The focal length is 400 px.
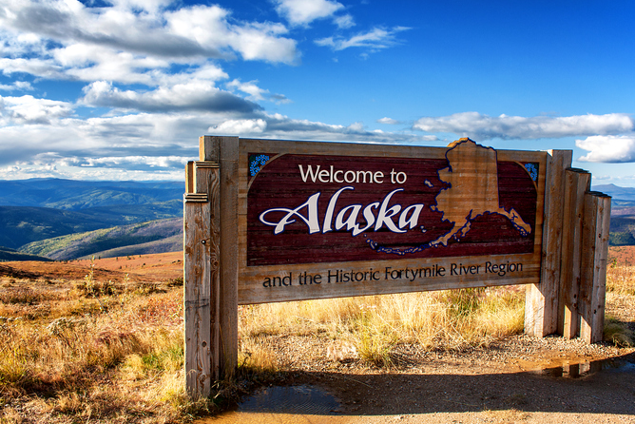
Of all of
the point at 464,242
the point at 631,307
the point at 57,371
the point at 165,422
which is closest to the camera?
the point at 165,422

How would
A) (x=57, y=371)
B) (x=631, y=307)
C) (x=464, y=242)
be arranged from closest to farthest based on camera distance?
(x=57, y=371) → (x=464, y=242) → (x=631, y=307)

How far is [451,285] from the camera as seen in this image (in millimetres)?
5531

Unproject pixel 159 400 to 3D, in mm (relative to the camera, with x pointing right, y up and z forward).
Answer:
(-1529, -1823, 3913)

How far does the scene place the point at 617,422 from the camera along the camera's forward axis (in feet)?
12.2

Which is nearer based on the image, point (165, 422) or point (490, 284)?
point (165, 422)

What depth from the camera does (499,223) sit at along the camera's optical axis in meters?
5.72

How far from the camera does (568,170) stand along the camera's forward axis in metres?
5.91

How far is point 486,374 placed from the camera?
480cm

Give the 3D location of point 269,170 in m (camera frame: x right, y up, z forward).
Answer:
(-0.56, 0.48, 4.68)

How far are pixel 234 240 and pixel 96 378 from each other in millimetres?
2087

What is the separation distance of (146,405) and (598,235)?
6.07m

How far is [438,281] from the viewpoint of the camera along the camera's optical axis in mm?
5470

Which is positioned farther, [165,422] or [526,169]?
[526,169]

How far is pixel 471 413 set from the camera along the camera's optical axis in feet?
12.6

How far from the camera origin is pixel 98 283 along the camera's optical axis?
11.6 m

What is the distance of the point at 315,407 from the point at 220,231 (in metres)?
2.06

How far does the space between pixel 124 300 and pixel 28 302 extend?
2999 mm

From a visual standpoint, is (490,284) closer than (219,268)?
No

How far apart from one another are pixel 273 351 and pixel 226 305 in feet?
3.88

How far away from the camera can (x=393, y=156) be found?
204 inches

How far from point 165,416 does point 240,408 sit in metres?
0.70

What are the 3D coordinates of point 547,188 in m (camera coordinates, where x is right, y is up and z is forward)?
(3.36, 0.34, 5.87)
